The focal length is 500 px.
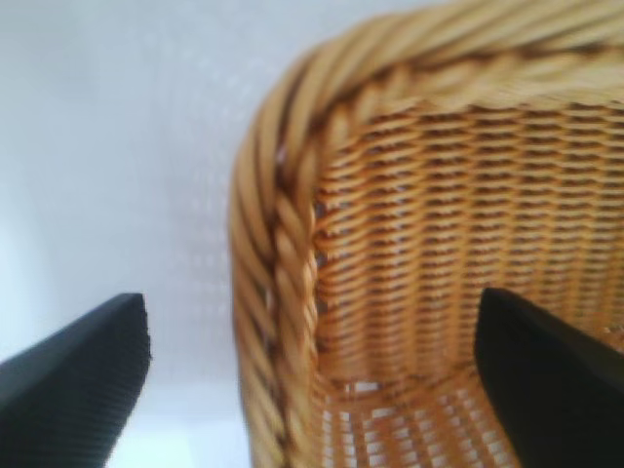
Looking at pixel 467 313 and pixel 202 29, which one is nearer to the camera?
pixel 202 29

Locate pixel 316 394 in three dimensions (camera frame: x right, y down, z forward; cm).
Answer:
(-0.1, 7.1, 20.8)

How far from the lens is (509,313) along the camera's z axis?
0.350ft

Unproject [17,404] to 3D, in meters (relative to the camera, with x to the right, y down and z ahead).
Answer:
(-0.043, 0.026, 0.073)

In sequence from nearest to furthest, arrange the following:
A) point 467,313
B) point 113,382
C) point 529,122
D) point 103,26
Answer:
1. point 113,382
2. point 103,26
3. point 529,122
4. point 467,313

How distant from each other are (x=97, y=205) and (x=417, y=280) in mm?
119

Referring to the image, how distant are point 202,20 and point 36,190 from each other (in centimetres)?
7.4

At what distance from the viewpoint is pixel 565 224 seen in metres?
0.208

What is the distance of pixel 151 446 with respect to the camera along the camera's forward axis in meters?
0.209

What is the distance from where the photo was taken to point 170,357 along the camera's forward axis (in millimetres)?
195

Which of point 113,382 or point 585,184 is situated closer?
point 113,382

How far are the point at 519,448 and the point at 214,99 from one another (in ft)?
0.419

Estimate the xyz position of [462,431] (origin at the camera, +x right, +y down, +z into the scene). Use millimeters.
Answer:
(62, 90, 217)

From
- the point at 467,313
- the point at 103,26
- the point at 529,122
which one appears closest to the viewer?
the point at 103,26

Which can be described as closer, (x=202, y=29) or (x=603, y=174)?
(x=202, y=29)

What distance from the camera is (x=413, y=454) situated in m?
0.207

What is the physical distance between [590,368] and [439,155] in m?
0.103

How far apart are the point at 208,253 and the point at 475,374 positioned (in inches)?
5.42

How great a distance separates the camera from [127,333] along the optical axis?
112 millimetres

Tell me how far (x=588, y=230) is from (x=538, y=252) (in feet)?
0.077

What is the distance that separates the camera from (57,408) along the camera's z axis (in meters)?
0.084

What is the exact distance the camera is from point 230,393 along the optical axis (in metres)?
0.210

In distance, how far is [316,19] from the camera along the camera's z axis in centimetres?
16.1
